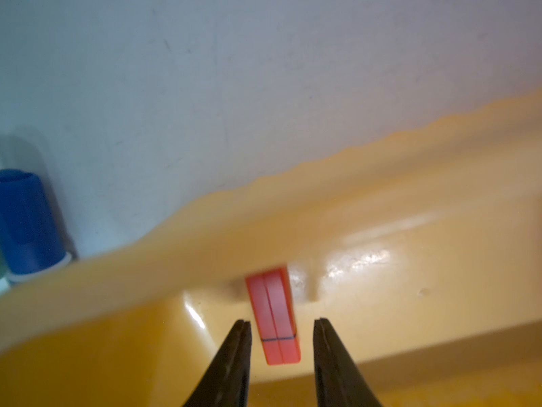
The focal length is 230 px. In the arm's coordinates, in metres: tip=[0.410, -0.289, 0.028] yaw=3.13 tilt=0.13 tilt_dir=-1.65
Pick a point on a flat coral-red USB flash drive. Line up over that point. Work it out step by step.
Flat coral-red USB flash drive: at (276, 317)
Spot straight below the gripper: (285, 321)
Error right in the picture ≈ -0.004 m
Error up in the picture ≈ 0.002 m
Picture right, in the arm's axes = (cos(yaw), sin(yaw)) = (cos(3.13), sin(3.13)) = (-1.000, 0.012)
Picture up, in the arm's axes = (-sin(yaw), cos(yaw)) = (-0.012, -1.000)
Move = error right · picture right + error up · picture up = -0.004 · (-1.000, 0.012) + 0.002 · (-0.012, -1.000) = (0.004, -0.002) m
Target = tip + move = (0.410, -0.289) + (0.004, -0.002) = (0.414, -0.291) m
Distance to move = √(0.004² + (-0.002)²) = 0.004 m
Lined up to begin with (within 0.02 m)? 0.004 < 0.02, so yes
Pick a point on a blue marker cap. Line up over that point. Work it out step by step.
Blue marker cap: at (22, 222)
Spot straight below the gripper: (285, 321)
Error right in the picture ≈ -0.095 m
Error up in the picture ≈ 0.046 m
Picture right, in the arm's axes = (cos(yaw), sin(yaw)) = (cos(3.13), sin(3.13)) = (-1.000, 0.012)
Picture up, in the arm's axes = (-sin(yaw), cos(yaw)) = (-0.012, -1.000)
Move = error right · picture right + error up · picture up = -0.095 · (-1.000, 0.012) + 0.046 · (-0.012, -1.000) = (0.094, -0.047) m
Target = tip + move = (0.410, -0.289) + (0.094, -0.047) = (0.504, -0.336) m
Distance to move = √(0.094² + (-0.047)²) = 0.105 m
Lined up to begin with (within 0.02 m)? 0.105 ≥ 0.02, so no
